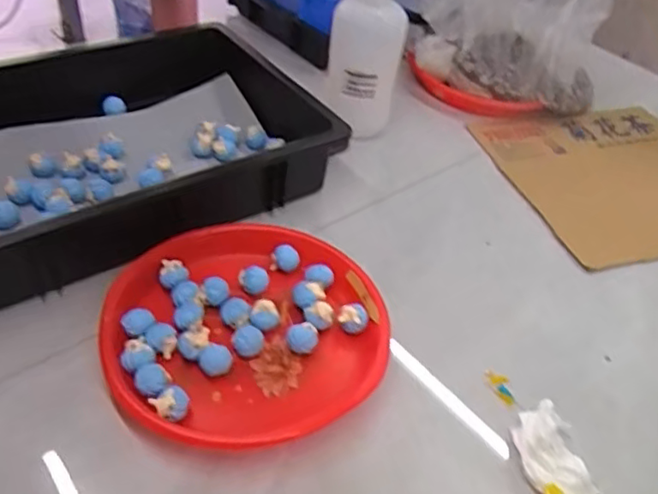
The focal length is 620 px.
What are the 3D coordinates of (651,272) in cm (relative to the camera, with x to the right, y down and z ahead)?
(37.1, 2.9, 71.5)

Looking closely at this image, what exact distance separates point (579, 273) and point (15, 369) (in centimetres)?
58.1

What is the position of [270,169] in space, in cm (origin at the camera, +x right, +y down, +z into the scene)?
(-6.2, -8.2, 65.5)

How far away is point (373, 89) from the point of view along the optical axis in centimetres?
79.4

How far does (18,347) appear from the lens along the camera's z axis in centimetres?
55.1

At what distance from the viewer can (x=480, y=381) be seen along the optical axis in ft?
1.907

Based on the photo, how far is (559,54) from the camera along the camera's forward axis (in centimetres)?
90.9

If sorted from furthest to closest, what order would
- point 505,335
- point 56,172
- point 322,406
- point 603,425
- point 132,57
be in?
point 132,57 → point 56,172 → point 505,335 → point 603,425 → point 322,406

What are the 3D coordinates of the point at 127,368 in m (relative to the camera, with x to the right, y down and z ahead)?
(-0.171, 0.103, 0.525)

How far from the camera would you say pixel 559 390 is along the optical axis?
22.73 inches

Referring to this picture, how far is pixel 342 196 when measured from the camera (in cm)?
75.0

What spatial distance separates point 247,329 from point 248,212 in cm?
18.0

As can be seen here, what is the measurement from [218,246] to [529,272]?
0.345 m

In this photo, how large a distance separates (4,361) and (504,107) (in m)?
0.728

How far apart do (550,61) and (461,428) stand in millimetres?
618

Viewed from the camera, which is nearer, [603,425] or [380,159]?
[603,425]

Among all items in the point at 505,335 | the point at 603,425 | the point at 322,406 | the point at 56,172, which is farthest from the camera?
the point at 56,172

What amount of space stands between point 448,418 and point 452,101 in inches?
21.94

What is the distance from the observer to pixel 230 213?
69.3 centimetres

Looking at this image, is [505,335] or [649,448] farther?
[505,335]

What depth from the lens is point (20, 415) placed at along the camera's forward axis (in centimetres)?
51.5

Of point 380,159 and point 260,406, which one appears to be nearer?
point 260,406

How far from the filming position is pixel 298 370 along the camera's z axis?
56.3 centimetres
